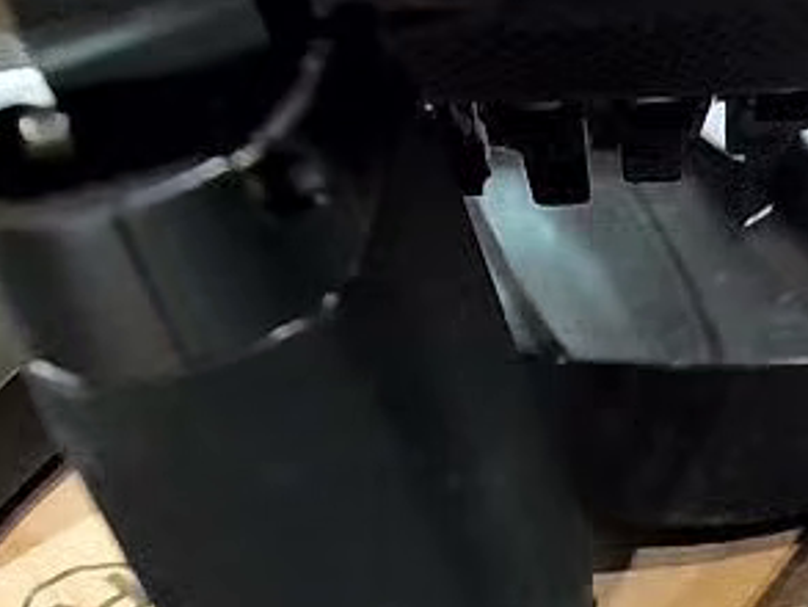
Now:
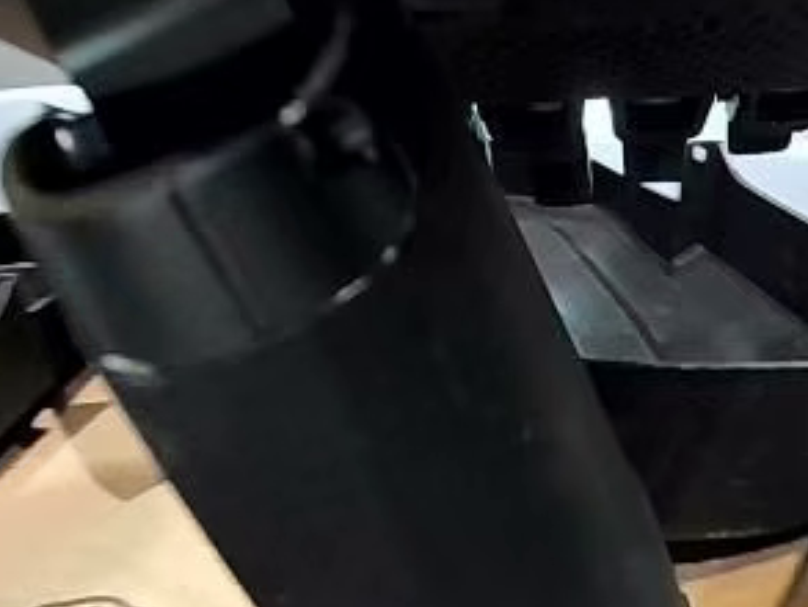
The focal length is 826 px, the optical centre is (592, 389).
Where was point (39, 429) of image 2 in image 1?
hidden
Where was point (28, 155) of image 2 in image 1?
on the gripper
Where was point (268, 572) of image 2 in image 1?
on the gripper
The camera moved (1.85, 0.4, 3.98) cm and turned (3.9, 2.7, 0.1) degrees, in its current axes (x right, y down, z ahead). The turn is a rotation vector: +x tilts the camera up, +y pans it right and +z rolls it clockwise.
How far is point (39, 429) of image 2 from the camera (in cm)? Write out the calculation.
Same point in image 1: hidden, so can't triangulate
Depth ~ 20.0 cm
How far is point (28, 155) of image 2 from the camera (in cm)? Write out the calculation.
Same point in image 1: it moves with the camera, so can't triangulate
Depth ~ 6.4 cm
